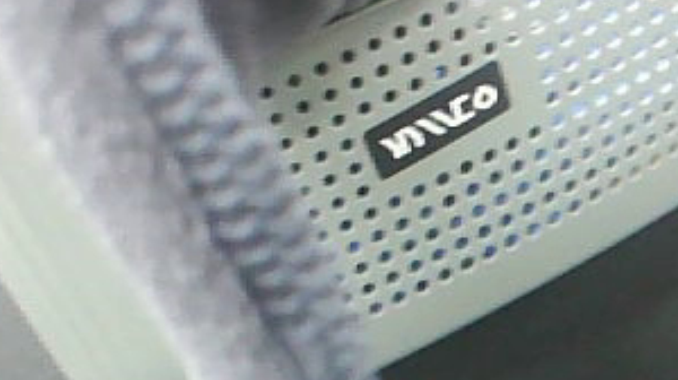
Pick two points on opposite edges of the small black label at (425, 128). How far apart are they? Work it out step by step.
Actual size ≈ 5.1 cm
Endpoints: (373, 157), (506, 84)
Apparent size = √((506 − 373)² + (157 − 84)²) = 152 px
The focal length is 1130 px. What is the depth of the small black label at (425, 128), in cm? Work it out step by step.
Depth = focal length × actual size / apparent size = 1130 × 5.1 / 152 = 37.9 cm
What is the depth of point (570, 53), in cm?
37.6
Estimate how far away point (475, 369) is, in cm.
42.3
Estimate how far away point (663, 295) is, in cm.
42.5
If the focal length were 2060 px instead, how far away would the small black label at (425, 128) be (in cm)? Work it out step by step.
Depth = focal length × actual size / apparent size = 2060 × 5.1 / 152 = 69.1 cm
